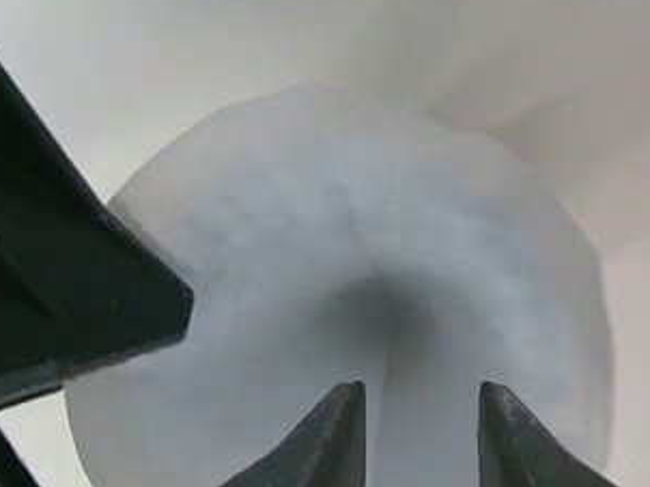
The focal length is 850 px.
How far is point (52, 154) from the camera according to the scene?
5.69 inches

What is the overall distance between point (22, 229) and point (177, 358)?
0.170ft

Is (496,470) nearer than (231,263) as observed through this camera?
Yes

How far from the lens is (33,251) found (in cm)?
14.2

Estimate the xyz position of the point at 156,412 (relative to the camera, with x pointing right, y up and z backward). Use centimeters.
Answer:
(-3.6, -3.7, -18.5)

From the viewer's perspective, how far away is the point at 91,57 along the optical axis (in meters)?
0.374

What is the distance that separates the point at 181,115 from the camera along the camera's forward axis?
37.0cm

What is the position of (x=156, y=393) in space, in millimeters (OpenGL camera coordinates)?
(-36, -32, -183)

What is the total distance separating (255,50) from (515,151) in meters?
0.117

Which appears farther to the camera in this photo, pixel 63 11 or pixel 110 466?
pixel 63 11

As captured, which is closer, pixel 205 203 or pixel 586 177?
pixel 205 203

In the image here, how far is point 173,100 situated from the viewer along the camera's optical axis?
370mm

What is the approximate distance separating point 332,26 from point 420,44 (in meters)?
0.038

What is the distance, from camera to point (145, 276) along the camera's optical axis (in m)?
0.163

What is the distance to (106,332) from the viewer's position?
5.92 inches

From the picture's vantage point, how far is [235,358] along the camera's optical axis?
19.3cm

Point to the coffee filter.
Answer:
(289, 279)

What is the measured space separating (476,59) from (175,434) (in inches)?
8.87
